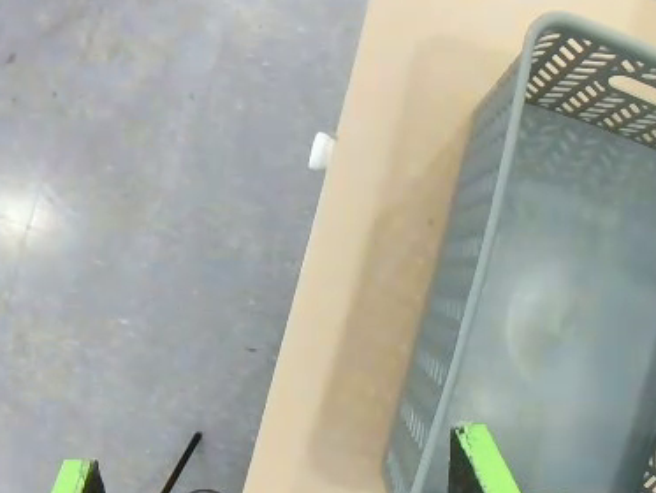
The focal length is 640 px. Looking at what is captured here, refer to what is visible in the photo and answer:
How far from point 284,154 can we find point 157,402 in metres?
0.581

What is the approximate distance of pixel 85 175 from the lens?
1.281 metres

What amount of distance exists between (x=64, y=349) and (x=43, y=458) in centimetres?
25.6

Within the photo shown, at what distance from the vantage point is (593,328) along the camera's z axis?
0.423 m

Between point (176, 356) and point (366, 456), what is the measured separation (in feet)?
3.049

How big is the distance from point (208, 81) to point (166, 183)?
23.4 centimetres

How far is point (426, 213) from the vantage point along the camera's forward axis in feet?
1.388

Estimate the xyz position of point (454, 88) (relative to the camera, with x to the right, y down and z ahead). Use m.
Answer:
(0.088, -0.109, 0.427)

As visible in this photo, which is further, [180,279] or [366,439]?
[180,279]

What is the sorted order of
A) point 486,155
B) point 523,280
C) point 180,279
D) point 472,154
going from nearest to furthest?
1. point 486,155
2. point 472,154
3. point 523,280
4. point 180,279

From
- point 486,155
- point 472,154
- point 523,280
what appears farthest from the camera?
point 523,280

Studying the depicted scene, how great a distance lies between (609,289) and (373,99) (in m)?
0.213

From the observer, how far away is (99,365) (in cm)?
126.7

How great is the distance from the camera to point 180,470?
1263 millimetres

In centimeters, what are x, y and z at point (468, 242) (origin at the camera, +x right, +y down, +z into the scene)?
(7.4, -0.3, 33.2)

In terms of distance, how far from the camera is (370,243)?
42.0 cm

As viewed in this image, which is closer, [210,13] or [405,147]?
[405,147]

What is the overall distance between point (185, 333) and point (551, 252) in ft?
3.224

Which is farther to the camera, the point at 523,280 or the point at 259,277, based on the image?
the point at 259,277

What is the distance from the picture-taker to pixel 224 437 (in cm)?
127.5

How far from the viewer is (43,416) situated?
1.255 meters

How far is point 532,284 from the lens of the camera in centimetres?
42.1

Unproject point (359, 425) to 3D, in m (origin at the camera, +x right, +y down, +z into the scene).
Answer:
(0.022, 0.119, 0.416)
